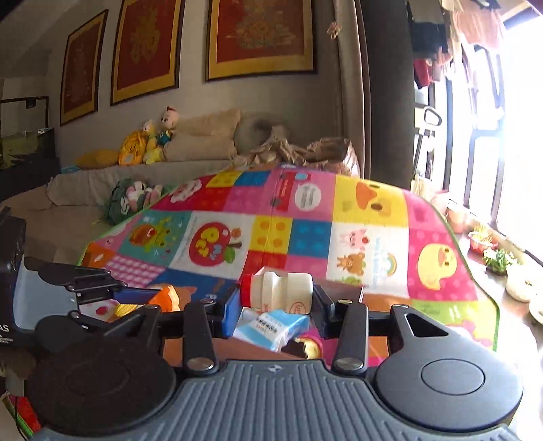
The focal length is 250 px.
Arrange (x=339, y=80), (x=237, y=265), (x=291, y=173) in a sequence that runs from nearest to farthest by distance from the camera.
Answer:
(x=237, y=265)
(x=291, y=173)
(x=339, y=80)

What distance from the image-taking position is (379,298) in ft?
1.64

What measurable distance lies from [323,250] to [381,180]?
58.8 cm

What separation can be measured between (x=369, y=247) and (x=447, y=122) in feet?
11.13

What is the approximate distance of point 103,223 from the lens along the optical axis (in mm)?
1235

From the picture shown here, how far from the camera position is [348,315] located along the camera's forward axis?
83mm

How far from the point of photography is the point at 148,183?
144.5 centimetres

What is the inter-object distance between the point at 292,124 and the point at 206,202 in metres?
0.90

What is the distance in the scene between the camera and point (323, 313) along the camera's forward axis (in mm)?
103

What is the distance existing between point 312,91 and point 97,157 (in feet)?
5.27

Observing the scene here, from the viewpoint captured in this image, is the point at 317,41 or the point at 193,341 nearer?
the point at 193,341

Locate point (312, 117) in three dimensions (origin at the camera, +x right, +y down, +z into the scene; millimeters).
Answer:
(215, -651, 1366)

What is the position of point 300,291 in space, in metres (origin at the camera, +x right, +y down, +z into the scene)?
(0.012, 0.032, 0.125)

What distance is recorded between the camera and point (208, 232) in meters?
0.69

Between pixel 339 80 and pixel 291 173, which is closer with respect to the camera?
pixel 291 173

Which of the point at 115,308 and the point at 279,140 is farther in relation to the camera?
the point at 279,140

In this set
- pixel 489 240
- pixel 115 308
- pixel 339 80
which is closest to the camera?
pixel 115 308

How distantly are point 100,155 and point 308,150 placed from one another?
62.81 inches

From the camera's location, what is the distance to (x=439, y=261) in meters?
0.55

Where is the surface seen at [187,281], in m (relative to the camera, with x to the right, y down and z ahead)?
(-0.211, 0.126, 0.571)

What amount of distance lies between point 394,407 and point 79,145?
8.889 feet

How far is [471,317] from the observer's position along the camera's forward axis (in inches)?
16.47

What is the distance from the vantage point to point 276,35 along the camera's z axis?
3.989 ft
